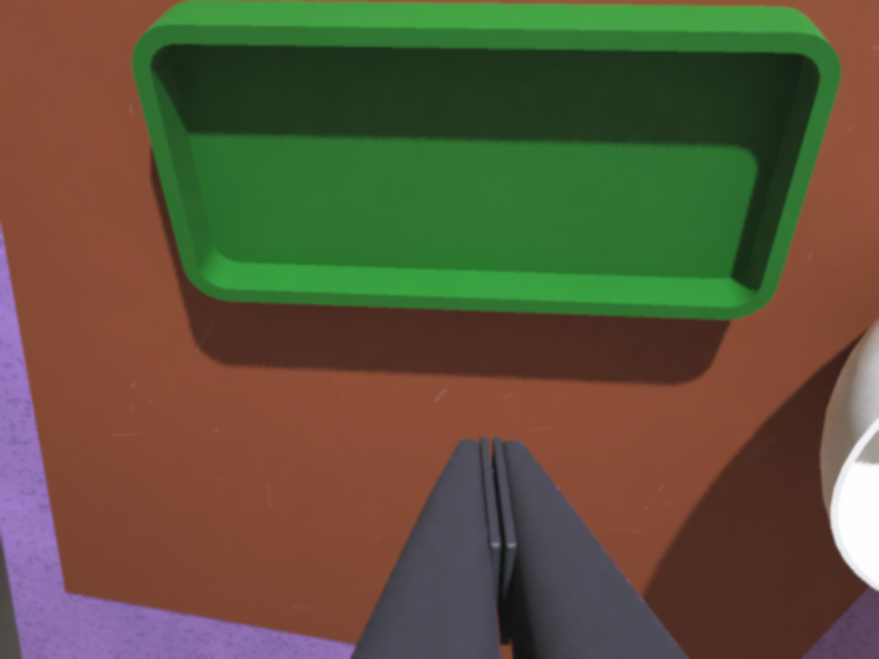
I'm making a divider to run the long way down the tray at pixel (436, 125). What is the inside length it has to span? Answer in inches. 6.1 inches
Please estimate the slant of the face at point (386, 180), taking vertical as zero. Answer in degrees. 90 deg
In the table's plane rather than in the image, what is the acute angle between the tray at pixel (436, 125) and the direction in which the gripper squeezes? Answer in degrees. 2 deg
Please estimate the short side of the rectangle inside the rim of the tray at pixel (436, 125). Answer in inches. 2.8 inches
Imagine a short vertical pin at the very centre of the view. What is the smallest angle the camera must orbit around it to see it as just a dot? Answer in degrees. 39 deg
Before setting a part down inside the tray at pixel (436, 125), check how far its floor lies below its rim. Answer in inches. 0.5 inches
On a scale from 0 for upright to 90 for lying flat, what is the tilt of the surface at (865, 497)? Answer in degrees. 25 deg
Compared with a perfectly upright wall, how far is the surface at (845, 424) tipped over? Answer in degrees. 7 deg
